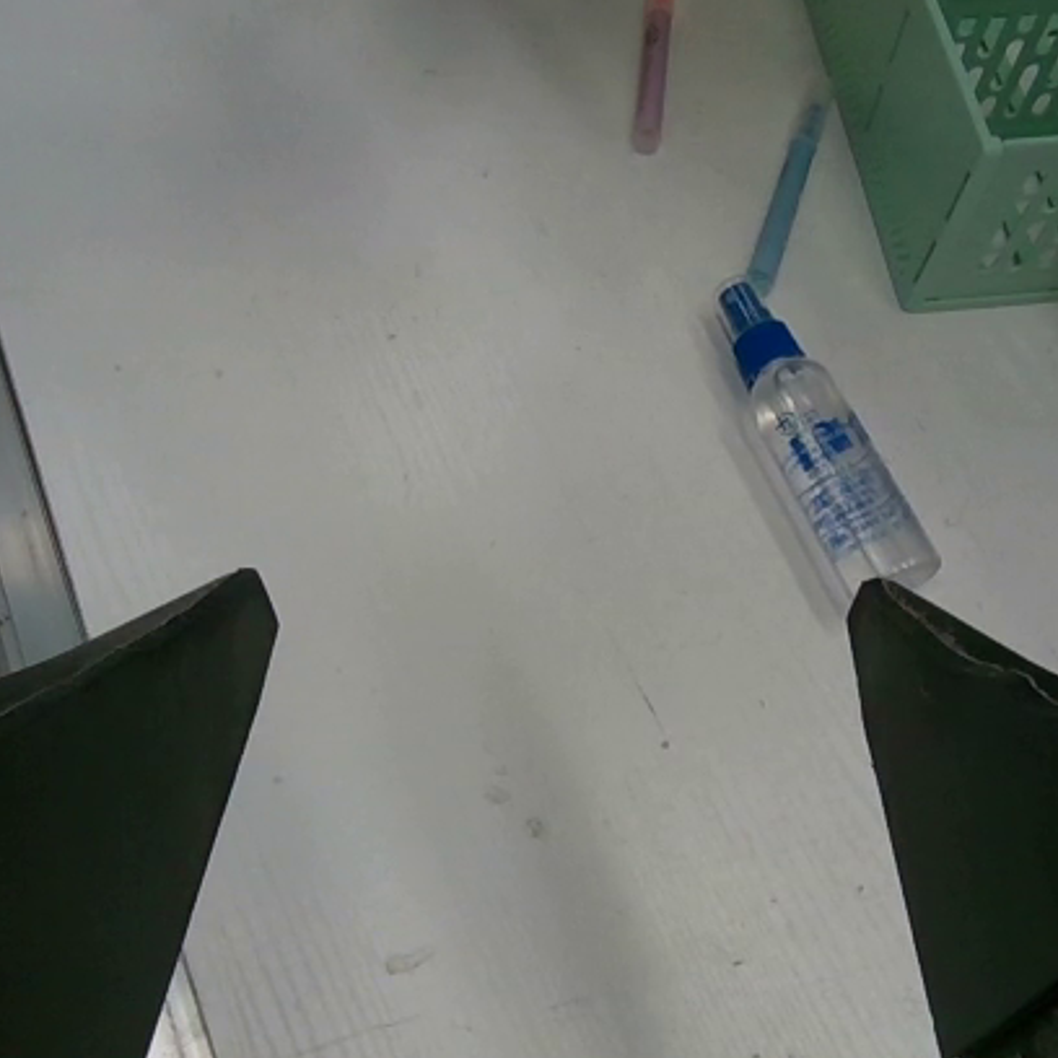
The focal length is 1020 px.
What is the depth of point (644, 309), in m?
0.402
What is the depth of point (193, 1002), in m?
0.286
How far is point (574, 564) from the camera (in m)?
0.352
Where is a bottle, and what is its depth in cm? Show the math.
Position in the image: (851, 514)
Opposite edges: (767, 467), (854, 416)
Apparent size = √((854 − 767)² + (467 − 416)²) = 101 px
Physical size ≈ 3.5 cm
Depth = focal length × physical size ÷ apparent size = 1020 × 3.5 ÷ 101 = 35.3 cm
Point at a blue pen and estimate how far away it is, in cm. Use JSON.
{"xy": [794, 175], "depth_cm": 42.8}
